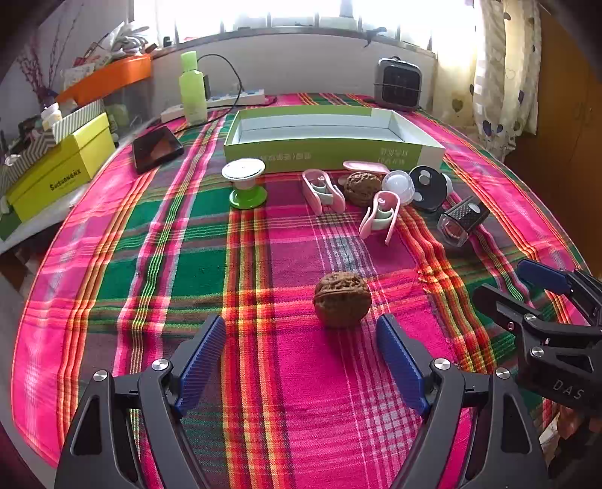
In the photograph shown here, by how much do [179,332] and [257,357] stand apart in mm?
48

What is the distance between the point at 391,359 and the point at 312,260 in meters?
0.08

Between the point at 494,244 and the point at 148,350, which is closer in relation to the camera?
the point at 148,350

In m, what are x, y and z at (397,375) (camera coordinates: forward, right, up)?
(0.081, 0.040, -0.050)

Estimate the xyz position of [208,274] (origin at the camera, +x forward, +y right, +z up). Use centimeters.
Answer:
(14.2, -6.0, -1.2)

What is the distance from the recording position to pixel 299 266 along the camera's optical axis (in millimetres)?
146

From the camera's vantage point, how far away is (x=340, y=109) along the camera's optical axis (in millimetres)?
294

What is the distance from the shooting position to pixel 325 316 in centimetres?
10.9

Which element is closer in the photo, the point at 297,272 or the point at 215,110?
the point at 297,272

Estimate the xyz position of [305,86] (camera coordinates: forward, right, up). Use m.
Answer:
(0.573, 0.014, 0.519)

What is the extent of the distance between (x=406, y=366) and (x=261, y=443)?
2.86 inches

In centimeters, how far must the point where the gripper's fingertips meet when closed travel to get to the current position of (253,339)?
3.1

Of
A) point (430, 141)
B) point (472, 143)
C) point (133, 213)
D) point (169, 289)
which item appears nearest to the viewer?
point (169, 289)

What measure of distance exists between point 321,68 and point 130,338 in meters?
0.77

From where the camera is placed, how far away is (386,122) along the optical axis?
313 mm

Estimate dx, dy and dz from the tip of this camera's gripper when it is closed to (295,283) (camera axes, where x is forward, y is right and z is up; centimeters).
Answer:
(0.8, -0.3, 1.8)

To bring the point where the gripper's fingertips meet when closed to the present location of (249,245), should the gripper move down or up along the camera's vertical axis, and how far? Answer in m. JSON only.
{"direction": "up", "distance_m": 0.042}

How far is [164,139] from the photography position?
11.33 inches

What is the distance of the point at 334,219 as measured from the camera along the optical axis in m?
0.17

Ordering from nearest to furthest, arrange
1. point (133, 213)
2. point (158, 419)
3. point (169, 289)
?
1. point (158, 419)
2. point (169, 289)
3. point (133, 213)

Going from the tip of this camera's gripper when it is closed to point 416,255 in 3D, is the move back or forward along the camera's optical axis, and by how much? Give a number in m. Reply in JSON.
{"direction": "forward", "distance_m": 0.019}

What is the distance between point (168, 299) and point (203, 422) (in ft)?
0.26

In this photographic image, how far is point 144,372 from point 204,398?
44 mm

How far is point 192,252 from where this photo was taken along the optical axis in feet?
0.51

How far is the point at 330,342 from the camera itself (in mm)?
114

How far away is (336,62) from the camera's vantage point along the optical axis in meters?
0.52
